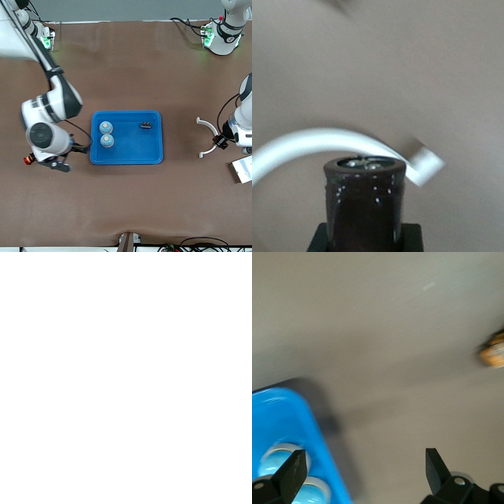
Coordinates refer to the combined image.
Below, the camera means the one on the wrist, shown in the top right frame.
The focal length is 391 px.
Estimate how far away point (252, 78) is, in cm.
27.7
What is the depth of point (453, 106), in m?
0.294
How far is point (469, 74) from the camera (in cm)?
29.2
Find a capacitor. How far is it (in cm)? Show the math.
Position in the image: (364, 243)
Endpoints: (328, 249), (400, 251)
Apparent size = sqrt((400 - 328)**2 + (251 - 249)**2) = 72 px
True size ~ 2.5 cm
Depth = focal length * true size / apparent size = 391 * 2.5 / 72 = 13.6 cm
